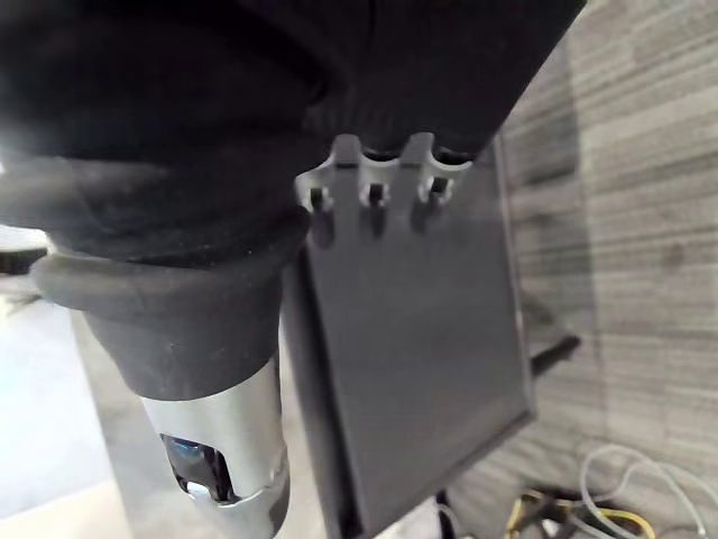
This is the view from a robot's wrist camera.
1. is pixel x=469, y=250 closer than 80 centimeters to the camera
Yes
2. Taking depth into account, what's the distance between pixel x=596, y=72 and pixel x=166, y=410? Roughly is fine. Tell me briefly.
That's roughly 72 centimeters.
3. depth from camera for pixel x=166, y=410
Roughly is fine. Tell me briefly.
Its depth is about 7 centimeters.
